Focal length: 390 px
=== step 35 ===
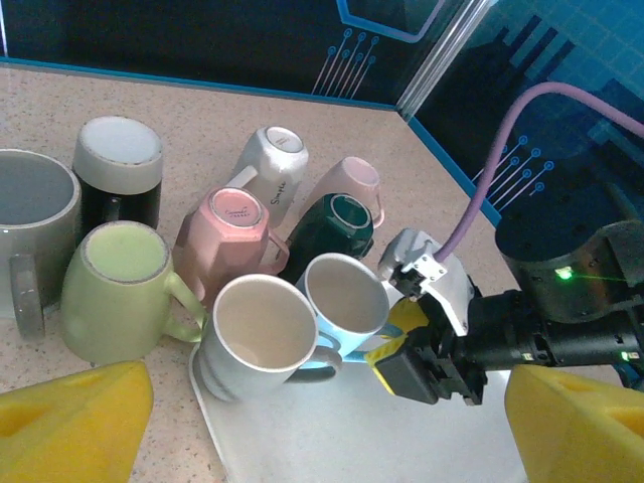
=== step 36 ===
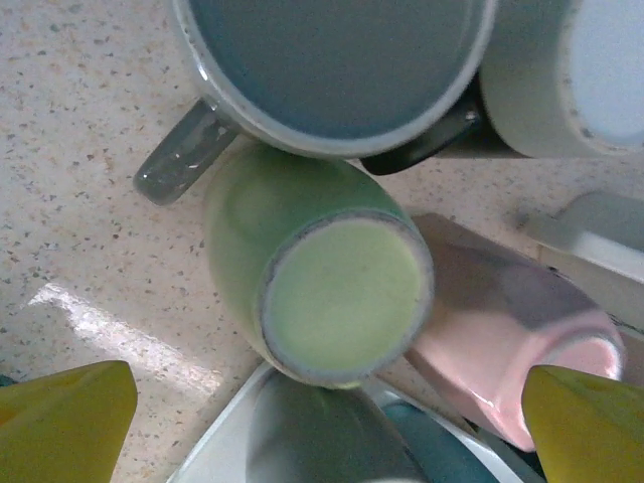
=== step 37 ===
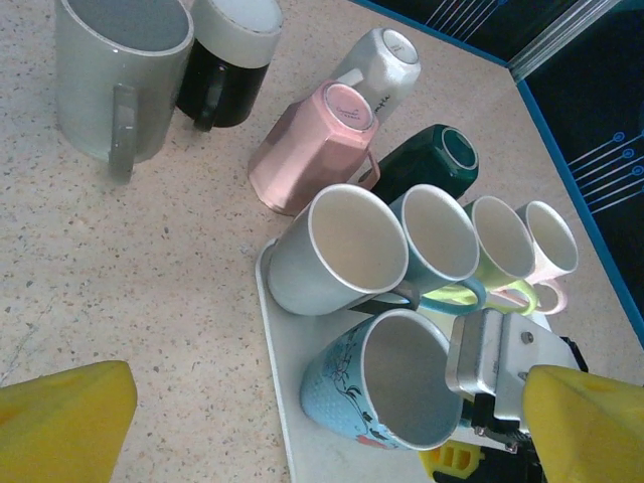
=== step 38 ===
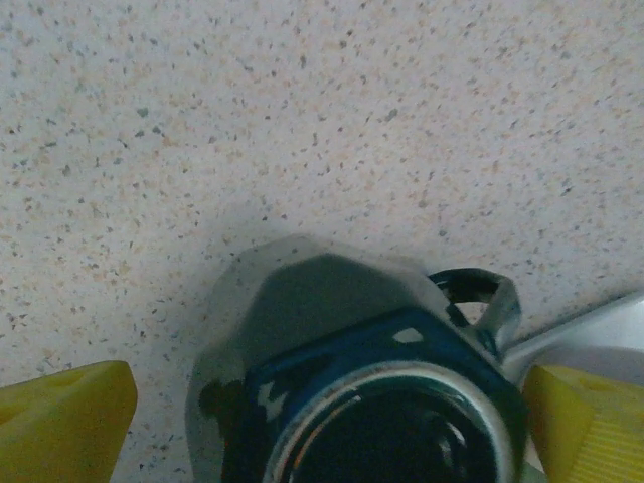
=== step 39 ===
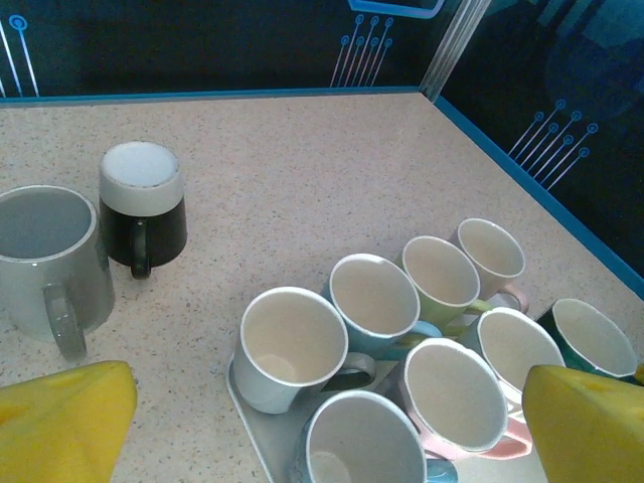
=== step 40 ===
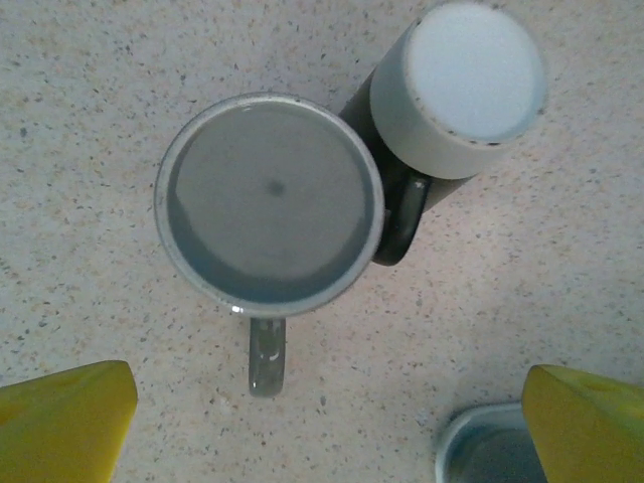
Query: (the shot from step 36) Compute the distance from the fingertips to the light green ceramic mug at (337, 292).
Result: 28 mm
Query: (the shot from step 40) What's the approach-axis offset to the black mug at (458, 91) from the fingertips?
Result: 103 mm
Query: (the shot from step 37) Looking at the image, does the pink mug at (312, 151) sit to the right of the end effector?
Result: no
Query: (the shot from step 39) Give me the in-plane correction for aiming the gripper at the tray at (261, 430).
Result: left: 56 mm and down: 221 mm
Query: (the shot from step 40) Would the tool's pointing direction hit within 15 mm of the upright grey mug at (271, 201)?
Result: no
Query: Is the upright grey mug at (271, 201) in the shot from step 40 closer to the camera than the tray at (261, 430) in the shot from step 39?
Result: yes
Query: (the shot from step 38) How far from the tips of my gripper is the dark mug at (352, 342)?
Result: 31 mm
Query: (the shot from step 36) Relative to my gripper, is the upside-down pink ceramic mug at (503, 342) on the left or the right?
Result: right
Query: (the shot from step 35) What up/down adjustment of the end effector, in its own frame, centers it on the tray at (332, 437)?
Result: down: 253 mm
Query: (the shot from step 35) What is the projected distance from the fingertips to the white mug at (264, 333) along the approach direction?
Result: 185 mm
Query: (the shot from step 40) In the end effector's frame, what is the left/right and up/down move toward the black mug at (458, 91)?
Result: right: 52 mm and up: 55 mm
